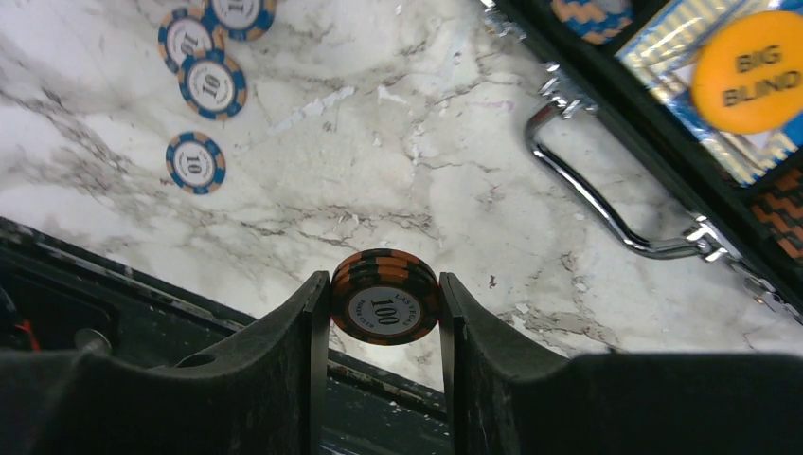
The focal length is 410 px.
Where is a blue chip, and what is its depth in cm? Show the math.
Pixel: (193, 156)
Edges: (195, 132), (195, 193)
Span in pixels = 193 - 132 = 61 px
Real span: about 3.9 cm
Distance = focal length * real span / span in pixels = 410 * 3.9 / 61 = 26.2 cm
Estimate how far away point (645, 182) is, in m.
0.23
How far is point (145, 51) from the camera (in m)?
0.24
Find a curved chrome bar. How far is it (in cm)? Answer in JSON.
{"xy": [670, 248], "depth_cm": 21.6}
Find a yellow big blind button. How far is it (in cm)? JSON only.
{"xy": [748, 73], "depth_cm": 17.1}
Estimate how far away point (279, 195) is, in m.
0.26
